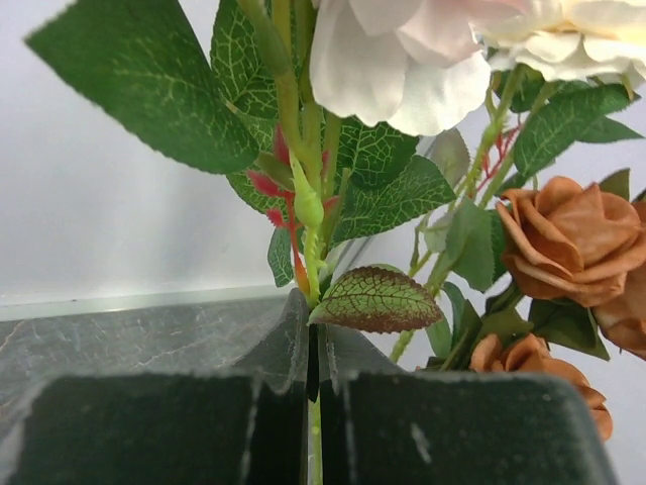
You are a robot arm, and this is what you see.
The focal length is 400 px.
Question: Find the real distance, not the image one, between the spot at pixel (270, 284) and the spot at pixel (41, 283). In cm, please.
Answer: around 32 cm

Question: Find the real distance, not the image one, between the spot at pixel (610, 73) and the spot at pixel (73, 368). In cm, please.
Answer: around 54 cm

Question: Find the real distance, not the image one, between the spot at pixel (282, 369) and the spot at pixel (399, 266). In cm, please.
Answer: around 54 cm

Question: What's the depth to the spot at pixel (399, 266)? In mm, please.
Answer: around 598 mm

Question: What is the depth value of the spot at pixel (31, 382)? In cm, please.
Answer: around 43 cm

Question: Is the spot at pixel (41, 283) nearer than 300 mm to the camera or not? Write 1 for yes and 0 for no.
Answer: 0

